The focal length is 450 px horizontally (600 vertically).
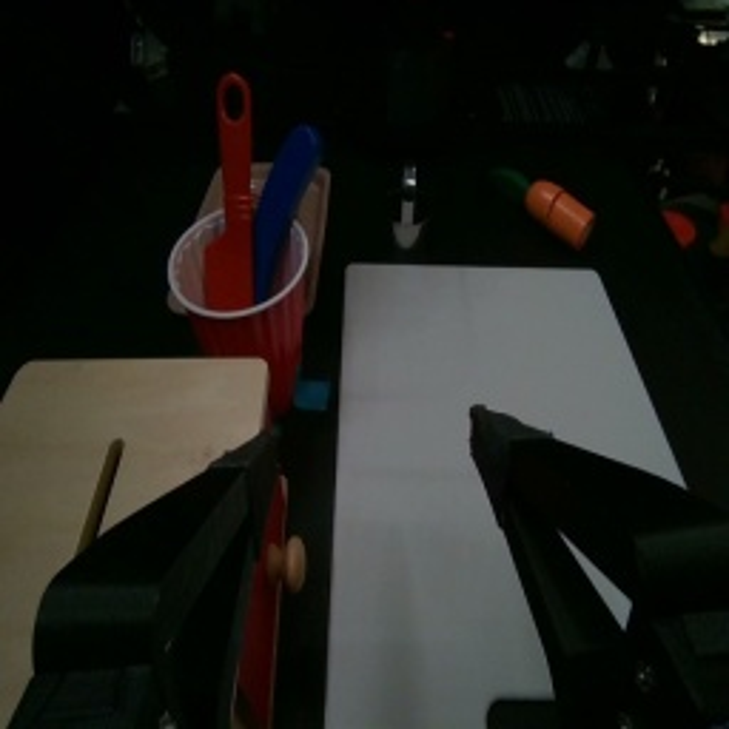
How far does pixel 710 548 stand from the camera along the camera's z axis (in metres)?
0.07

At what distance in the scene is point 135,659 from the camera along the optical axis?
69 millimetres

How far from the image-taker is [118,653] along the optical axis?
0.225 feet

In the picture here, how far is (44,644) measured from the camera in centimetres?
6.8

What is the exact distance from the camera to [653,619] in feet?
0.23

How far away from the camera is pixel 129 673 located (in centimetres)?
6.9

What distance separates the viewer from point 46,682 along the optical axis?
0.224 feet

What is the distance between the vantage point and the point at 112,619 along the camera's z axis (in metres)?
0.07
